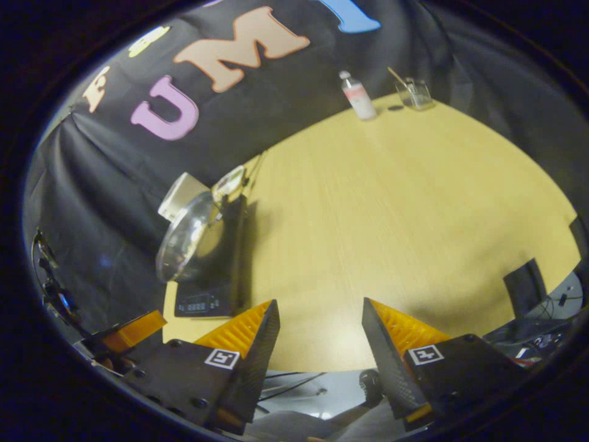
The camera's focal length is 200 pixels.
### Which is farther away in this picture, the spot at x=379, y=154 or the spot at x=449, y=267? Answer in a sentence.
As for the spot at x=379, y=154 and the spot at x=449, y=267, the farther away is the spot at x=379, y=154.

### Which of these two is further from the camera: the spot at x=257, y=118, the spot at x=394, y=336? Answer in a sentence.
Of the spot at x=257, y=118 and the spot at x=394, y=336, the camera is farther from the spot at x=257, y=118.

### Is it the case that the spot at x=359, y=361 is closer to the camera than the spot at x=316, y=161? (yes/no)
yes

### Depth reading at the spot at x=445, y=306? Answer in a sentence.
The spot at x=445, y=306 has a depth from the camera of 0.166 m.

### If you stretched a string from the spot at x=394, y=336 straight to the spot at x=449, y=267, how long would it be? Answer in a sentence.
A string stretched from the spot at x=394, y=336 to the spot at x=449, y=267 would measure 0.181 m.

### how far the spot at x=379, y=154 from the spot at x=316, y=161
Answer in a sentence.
distance from the spot at x=379, y=154 to the spot at x=316, y=161 is roughly 0.177 m

